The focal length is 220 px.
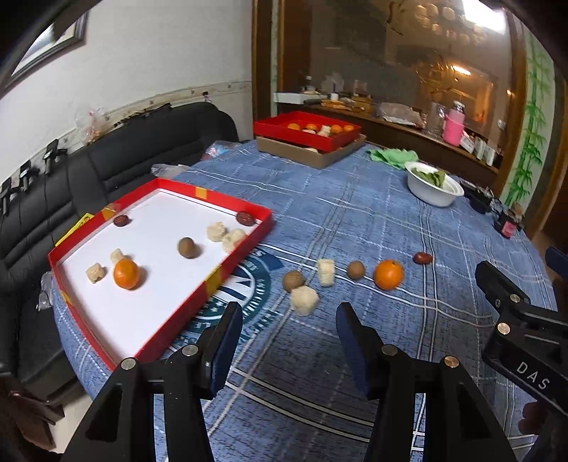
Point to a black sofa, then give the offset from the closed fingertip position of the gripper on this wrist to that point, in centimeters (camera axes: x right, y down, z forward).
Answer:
(107, 167), offset (-91.0, -46.5, 64.2)

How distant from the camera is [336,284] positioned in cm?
23.8

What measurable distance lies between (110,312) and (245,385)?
6.51 inches

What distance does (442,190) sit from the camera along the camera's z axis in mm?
332

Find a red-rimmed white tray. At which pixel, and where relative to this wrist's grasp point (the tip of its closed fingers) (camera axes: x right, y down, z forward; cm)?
(220, 277), offset (-6.8, -0.8, 9.0)

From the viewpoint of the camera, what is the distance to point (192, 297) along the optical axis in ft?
0.605

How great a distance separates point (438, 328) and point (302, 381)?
0.524 ft

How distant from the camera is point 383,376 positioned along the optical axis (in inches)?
2.47

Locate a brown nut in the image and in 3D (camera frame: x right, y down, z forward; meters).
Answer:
(186, 247), at (-0.115, -0.005, 0.236)

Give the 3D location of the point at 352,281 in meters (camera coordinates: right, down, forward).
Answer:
(0.076, 0.034, 0.239)

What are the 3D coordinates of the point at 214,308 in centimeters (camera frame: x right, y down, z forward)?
(-7.3, 5.8, 21.2)

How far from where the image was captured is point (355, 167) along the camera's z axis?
493 millimetres

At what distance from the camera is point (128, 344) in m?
0.158

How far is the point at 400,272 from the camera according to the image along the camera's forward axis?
0.712 feet

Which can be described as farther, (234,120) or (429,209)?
(234,120)

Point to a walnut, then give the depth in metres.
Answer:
[293,281], 0.218 metres

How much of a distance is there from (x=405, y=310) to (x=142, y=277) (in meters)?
0.304

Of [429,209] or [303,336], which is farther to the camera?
[429,209]

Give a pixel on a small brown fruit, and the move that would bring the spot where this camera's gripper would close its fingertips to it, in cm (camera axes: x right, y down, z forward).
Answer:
(356,269), offset (7.8, -1.5, 10.3)

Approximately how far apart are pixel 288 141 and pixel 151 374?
1.817ft

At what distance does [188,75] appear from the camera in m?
0.989

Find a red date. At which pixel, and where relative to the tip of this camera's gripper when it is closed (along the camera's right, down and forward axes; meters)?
(422, 258), offset (0.187, -0.027, 0.125)

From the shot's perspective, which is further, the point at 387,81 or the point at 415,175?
the point at 387,81
